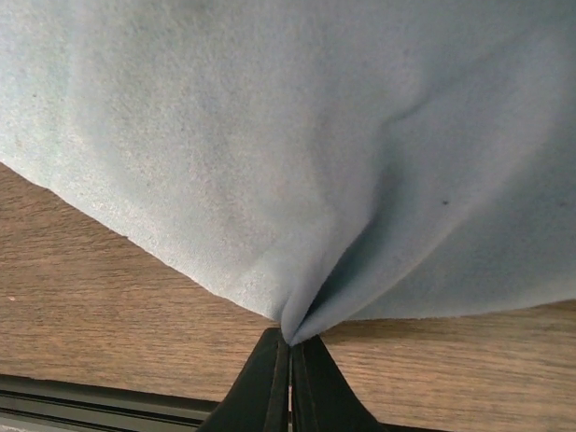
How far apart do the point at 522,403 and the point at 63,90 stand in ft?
0.414

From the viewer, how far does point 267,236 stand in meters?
0.075

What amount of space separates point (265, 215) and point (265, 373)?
0.030m

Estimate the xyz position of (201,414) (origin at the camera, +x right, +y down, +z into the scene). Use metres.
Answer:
(-0.036, 0.083, 0.151)

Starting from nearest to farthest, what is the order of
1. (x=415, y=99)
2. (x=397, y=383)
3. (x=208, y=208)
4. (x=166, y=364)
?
(x=415, y=99), (x=208, y=208), (x=397, y=383), (x=166, y=364)

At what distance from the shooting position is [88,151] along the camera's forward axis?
7.2cm

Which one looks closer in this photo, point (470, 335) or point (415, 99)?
point (415, 99)

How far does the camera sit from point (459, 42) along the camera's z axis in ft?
0.148

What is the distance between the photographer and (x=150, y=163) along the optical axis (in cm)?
7.0

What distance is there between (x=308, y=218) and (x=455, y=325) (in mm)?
42

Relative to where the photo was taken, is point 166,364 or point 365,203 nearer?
point 365,203

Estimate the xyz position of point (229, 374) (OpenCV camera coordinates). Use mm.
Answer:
(-20, 55, 124)

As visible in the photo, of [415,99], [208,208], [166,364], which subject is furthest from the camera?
[166,364]

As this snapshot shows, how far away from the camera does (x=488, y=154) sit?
0.053 meters

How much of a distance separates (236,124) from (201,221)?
0.082 feet

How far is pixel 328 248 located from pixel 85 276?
7.6 cm

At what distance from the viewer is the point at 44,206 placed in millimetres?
88

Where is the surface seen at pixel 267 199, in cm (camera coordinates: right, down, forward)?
(-0.4, -0.3, 6.8)

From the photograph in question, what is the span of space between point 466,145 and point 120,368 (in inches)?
5.88

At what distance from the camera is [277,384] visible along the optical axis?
0.067m

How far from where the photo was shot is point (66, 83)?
0.063 m

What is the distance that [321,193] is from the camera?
6.4 centimetres

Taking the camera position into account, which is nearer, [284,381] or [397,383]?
[284,381]
